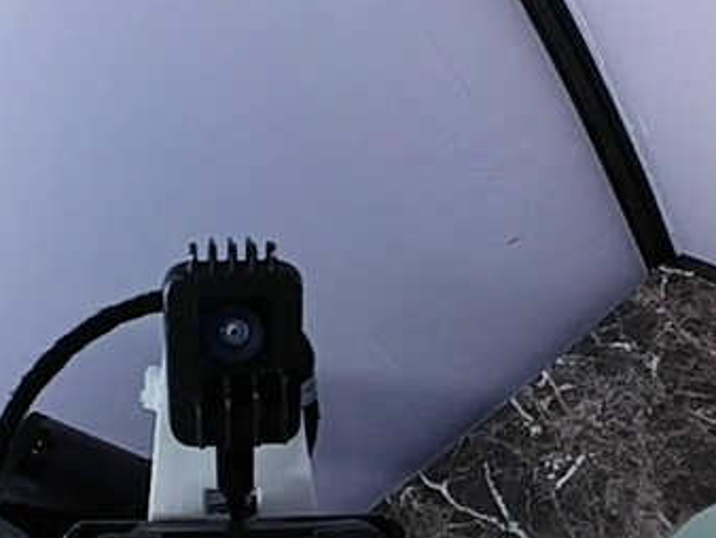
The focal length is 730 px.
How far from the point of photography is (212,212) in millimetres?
625

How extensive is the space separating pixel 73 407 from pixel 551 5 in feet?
1.967

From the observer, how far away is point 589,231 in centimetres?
77.2

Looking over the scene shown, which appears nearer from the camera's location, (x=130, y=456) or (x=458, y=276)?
(x=130, y=456)

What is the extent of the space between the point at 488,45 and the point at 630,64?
0.462 ft

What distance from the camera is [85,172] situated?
578mm

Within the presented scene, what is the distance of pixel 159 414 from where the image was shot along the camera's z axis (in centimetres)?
20.3

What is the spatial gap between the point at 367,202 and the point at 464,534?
0.314m

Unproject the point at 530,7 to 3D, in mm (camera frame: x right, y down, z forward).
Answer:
(175, -259, 681)

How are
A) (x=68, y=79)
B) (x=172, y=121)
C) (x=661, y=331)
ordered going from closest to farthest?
(x=68, y=79), (x=172, y=121), (x=661, y=331)

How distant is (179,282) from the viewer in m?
0.178

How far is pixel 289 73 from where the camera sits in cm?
62.2

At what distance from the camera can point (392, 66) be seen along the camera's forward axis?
0.654 m

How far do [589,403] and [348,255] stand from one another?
267mm

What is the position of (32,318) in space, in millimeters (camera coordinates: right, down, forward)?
(-283, 42, 587)

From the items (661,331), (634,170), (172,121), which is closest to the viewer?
(172,121)

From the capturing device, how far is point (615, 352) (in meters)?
0.688

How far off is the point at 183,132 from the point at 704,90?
1.500ft

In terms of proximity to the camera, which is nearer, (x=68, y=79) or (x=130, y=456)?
(x=130, y=456)

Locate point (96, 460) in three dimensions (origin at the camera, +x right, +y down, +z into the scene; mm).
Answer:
(-103, 76, 267)

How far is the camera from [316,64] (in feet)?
2.064

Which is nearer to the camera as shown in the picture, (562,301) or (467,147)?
(467,147)

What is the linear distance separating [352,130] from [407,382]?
0.258 meters
